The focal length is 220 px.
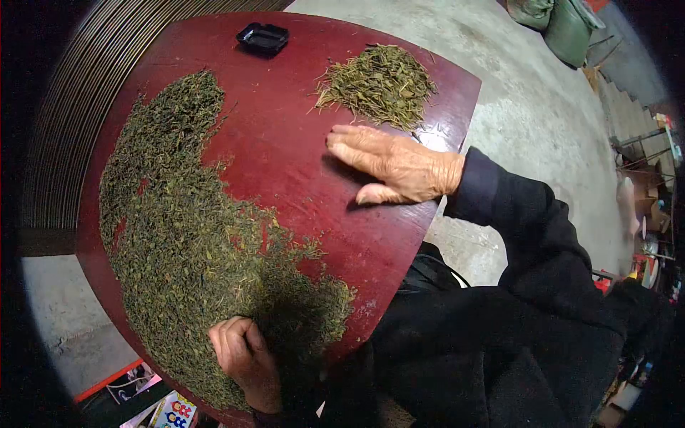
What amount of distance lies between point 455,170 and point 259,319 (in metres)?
0.309

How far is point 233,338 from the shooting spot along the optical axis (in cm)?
18.4

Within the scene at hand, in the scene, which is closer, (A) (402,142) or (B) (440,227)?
(A) (402,142)

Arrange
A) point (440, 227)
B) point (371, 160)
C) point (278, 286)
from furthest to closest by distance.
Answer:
point (440, 227) → point (278, 286) → point (371, 160)

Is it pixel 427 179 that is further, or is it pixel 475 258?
pixel 475 258

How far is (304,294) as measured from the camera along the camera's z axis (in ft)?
0.874

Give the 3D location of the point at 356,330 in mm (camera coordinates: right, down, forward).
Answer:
(3, 154, 271)

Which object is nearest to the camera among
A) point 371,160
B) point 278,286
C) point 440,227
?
point 371,160

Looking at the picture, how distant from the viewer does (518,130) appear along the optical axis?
882 mm

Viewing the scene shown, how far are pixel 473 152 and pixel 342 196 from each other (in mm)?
177

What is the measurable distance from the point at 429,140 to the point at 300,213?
0.648 feet

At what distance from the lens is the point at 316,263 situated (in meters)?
0.272

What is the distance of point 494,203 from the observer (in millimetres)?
225

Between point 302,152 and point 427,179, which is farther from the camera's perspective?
point 302,152

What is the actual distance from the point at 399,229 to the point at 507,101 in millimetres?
1241

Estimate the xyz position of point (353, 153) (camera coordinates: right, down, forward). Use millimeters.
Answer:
(-2, -70, 235)

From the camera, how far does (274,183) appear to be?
0.273 m

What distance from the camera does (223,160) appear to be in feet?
0.895

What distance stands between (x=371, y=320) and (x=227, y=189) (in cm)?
26.9

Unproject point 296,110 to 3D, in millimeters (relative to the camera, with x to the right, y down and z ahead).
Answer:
(-82, -150, 276)

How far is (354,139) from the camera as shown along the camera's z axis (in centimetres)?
24.1

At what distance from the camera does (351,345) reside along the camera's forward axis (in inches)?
10.52

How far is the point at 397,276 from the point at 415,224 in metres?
0.070
